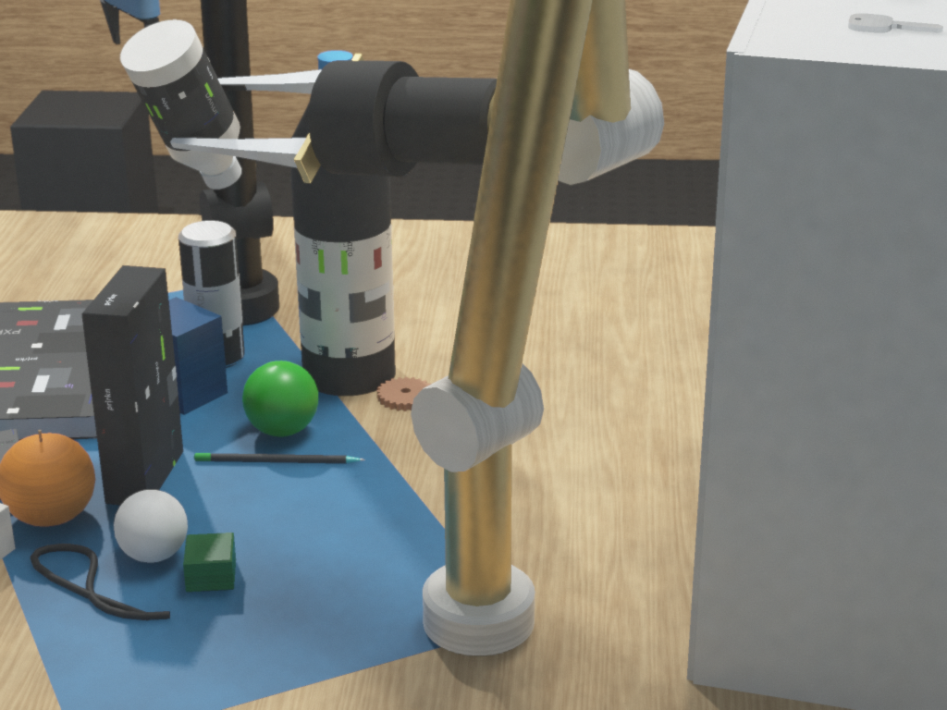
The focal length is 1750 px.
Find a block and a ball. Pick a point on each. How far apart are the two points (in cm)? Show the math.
Block: at (209, 562), depth: about 132.9 cm
Ball: at (280, 398), depth: about 150.8 cm
Gap across the image: about 12.5 cm
Depth gap = 150.8 - 132.9 = 17.9 cm
Straight-line distance = sqrt(gap across the image^2 + depth gap^2) = sqrt(12.5^2 + 17.9^2) = 21.8 cm
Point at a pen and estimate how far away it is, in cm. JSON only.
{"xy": [275, 458], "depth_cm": 150.6}
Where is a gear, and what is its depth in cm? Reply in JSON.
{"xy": [399, 393], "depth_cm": 160.3}
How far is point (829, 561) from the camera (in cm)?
116.5
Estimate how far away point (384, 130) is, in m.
1.222
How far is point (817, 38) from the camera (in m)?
1.051
